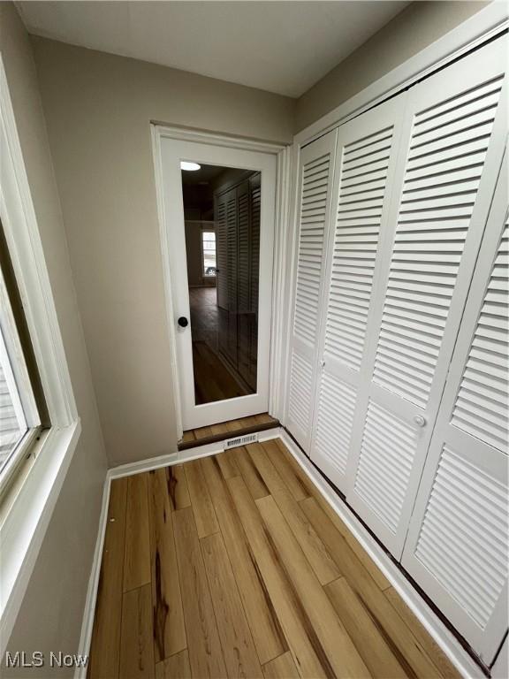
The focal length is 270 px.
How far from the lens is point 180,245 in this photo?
1655 mm

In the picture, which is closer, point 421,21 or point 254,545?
point 421,21

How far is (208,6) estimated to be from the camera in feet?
3.21

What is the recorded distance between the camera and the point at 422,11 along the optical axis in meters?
0.93

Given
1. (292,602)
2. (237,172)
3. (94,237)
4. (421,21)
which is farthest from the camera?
(237,172)

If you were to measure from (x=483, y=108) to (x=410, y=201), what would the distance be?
288mm

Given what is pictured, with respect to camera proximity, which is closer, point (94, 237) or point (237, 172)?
point (94, 237)

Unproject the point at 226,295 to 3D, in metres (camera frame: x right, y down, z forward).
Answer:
(-0.21, -0.32, 1.99)

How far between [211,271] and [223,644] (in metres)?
1.84

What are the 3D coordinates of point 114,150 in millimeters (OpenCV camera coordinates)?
(-676, -910, 1293)

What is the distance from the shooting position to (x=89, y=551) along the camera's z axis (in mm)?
1182

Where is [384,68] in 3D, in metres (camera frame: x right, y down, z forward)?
(0.52, -1.09, 1.08)

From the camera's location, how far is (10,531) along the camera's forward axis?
685 mm

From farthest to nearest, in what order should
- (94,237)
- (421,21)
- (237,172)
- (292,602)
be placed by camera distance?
(237,172) > (94,237) > (292,602) > (421,21)

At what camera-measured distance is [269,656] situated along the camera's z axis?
995 millimetres

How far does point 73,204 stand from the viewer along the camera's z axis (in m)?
1.28

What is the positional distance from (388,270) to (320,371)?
715 mm

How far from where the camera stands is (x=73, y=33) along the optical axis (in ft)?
3.57

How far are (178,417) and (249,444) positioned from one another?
585 millimetres

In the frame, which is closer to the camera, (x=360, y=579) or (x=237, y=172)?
(x=360, y=579)

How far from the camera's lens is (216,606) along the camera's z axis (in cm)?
113

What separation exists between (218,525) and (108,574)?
0.53m

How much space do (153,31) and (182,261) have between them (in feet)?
3.17
